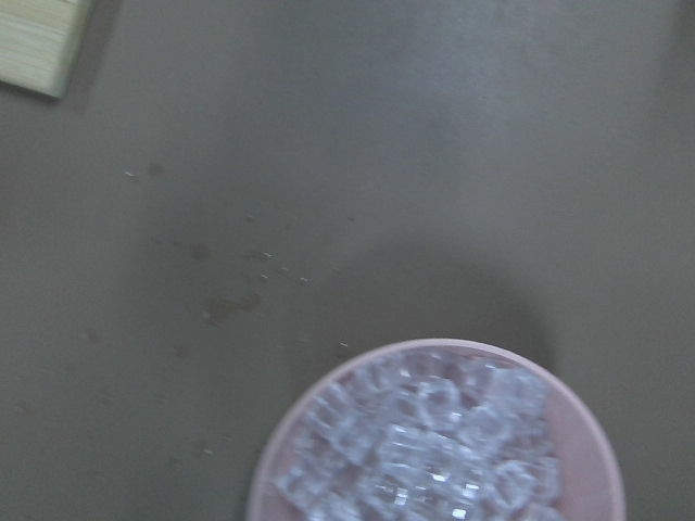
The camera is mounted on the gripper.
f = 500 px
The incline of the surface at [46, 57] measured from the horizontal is 0°.
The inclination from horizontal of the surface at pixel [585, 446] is 75°.
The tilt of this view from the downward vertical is 1°.
